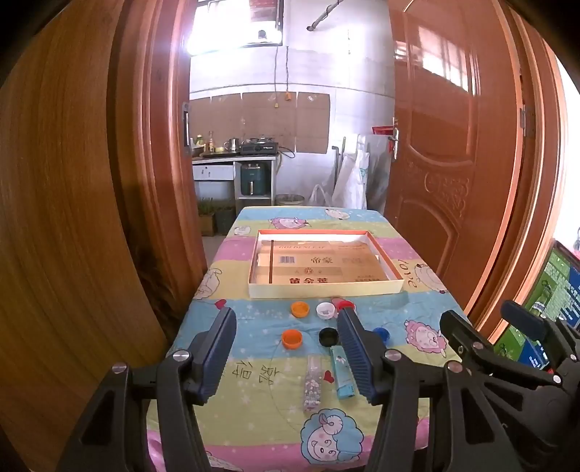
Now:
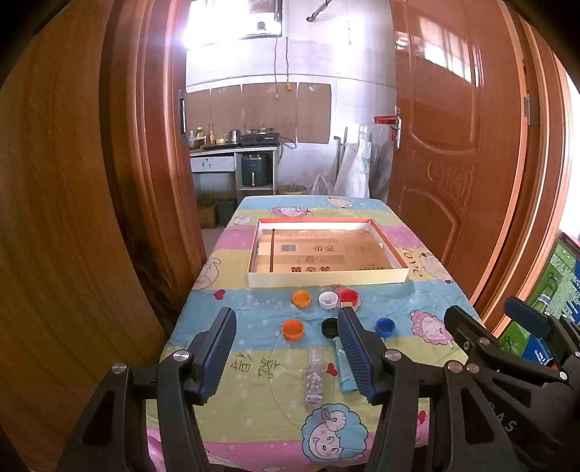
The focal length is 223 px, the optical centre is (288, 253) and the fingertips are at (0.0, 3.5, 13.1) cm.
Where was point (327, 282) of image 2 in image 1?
[325, 293]
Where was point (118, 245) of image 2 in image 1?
[123, 255]
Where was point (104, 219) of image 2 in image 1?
[110, 229]
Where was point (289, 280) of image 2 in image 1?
[288, 291]
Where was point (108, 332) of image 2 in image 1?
[114, 339]
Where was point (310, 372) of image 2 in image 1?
[309, 379]
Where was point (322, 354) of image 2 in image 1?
[319, 362]
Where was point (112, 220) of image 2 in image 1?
[118, 231]
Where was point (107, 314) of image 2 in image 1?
[112, 321]
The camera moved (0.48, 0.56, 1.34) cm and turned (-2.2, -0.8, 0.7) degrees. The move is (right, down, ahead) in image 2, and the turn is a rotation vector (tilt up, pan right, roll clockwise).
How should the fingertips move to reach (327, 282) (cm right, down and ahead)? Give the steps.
In image 1: (325, 293)
Lens distortion: small
Without the rotation = (325, 293) rotated by (2.2, 0.8, -0.7) degrees = (328, 284)
Disparity in y = 284 - 282 = 2 px, too small to triangulate
Depth by eye ~ 38.4 cm
Right of the camera ~ 7.0 cm
Down from the camera ~ 5.0 cm
From the fingertips = (right, down, depth) - fingertips = (7.0, 5.0, 38.4) - (0.0, 3.5, 13.1) = (7.0, 1.5, 25.3) cm
Between the fingers? no
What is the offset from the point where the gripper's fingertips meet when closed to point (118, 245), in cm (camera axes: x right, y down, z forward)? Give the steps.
In image 1: (123, 255)
Lens distortion: too large to triangulate
Depth by eye ~ 20.5 cm
Right of the camera ~ -19.9 cm
Down from the camera ~ -0.9 cm
From the fingertips = (right, down, depth) - fingertips = (-19.9, -0.9, 20.5) - (0.0, 3.5, 13.1) = (-19.9, -4.4, 7.4) cm
Between the fingers? no
